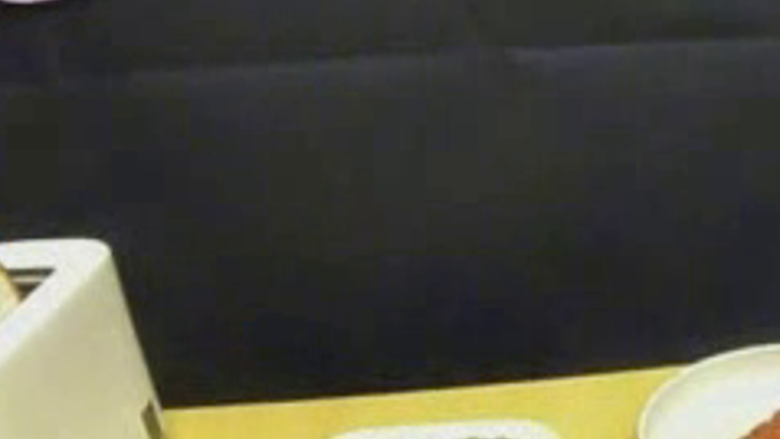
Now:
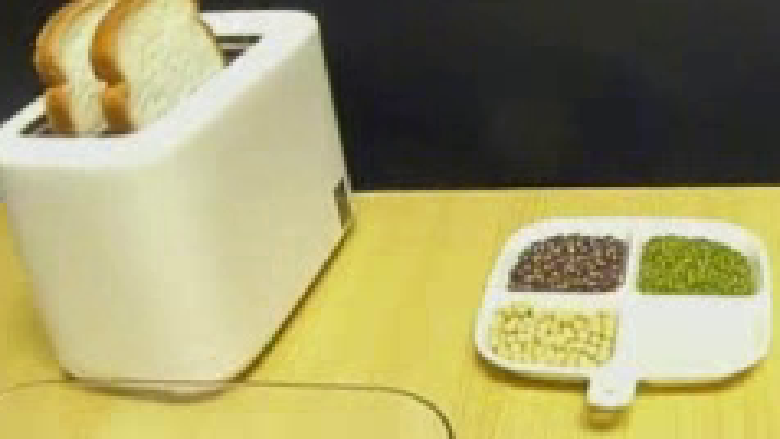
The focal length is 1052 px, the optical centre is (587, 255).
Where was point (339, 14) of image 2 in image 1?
[132, 236]
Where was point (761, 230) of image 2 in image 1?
[559, 426]
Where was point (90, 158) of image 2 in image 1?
out of view
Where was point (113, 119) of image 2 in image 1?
out of view
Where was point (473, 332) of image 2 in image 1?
out of view
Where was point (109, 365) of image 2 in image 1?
out of view
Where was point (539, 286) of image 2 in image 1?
out of view
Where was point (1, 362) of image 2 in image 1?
out of view
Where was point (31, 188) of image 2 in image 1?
out of view
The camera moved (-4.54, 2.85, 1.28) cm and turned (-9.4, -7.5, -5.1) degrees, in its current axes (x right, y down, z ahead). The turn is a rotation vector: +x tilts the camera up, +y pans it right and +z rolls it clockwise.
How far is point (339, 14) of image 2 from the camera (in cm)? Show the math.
Match in image 1: (132, 236)
Lens distortion: too large to triangulate
Depth ≈ 75.1 cm
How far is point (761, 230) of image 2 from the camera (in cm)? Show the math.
Match in image 1: (559, 426)
Lens distortion: too large to triangulate
Depth ≈ 66.2 cm
